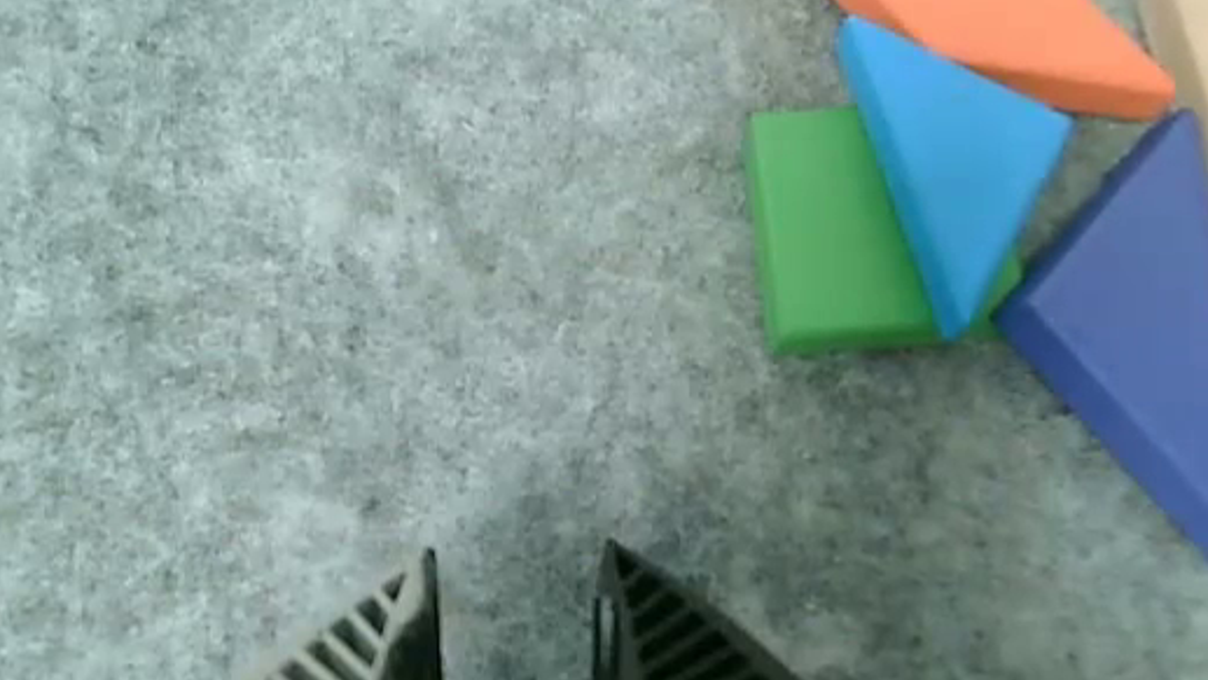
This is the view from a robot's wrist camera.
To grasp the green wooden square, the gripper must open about 2 cm.
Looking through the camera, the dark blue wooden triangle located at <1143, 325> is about 14 cm away.
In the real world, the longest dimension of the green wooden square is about 3 cm.
